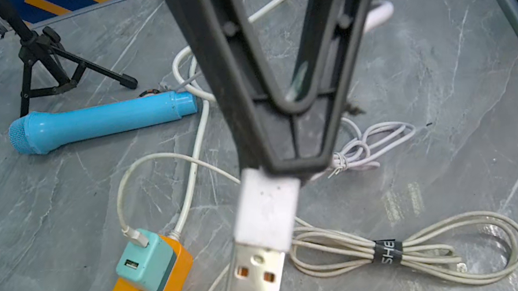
<question>How wide is the teal adapter where the fingers would close on it, in centimeters? No need to be exact. Format: JSON</question>
<answer>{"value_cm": 4}</answer>
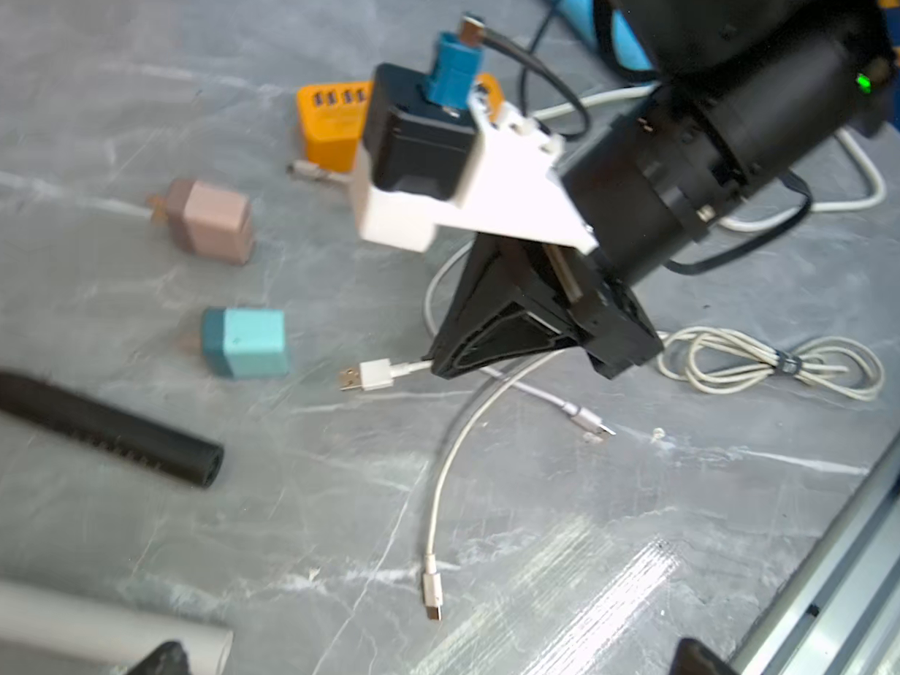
<question>How wide is the teal USB charger block where the fingers would close on it, in centimeters? No need to be exact. Format: JSON</question>
<answer>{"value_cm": 4}</answer>
